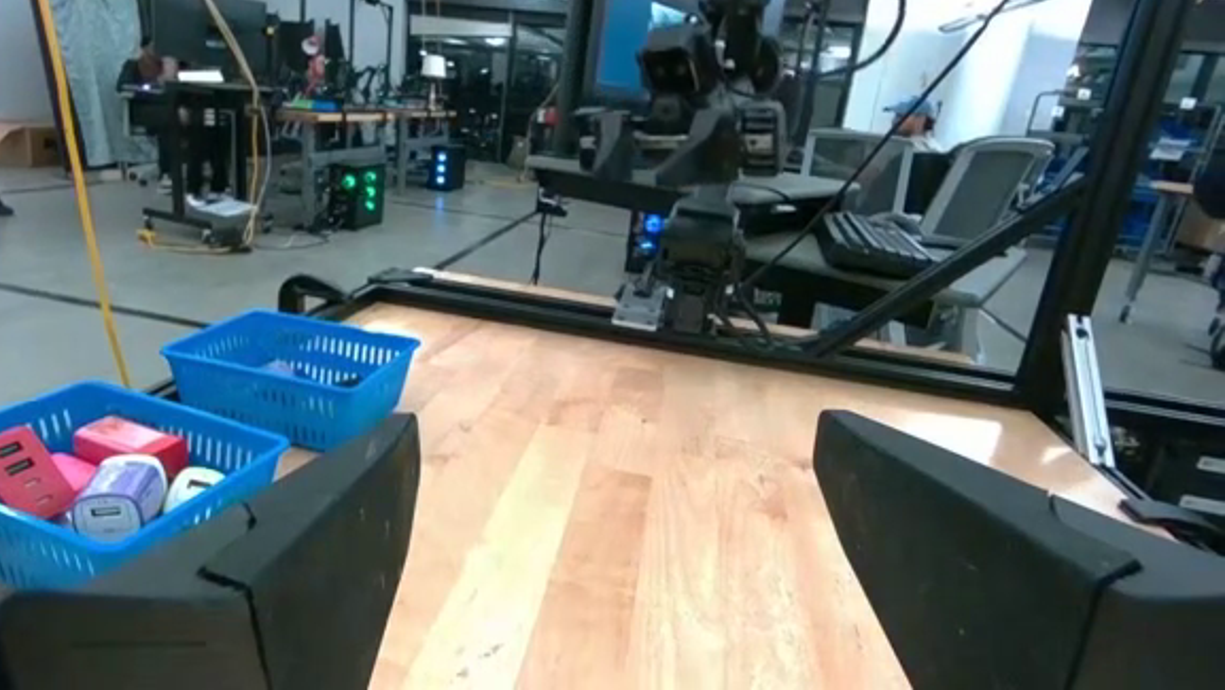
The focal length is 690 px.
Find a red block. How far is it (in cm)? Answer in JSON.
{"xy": [109, 438], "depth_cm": 36.7}
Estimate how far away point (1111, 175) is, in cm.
62.4
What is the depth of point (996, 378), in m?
0.731
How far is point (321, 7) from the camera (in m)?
4.546
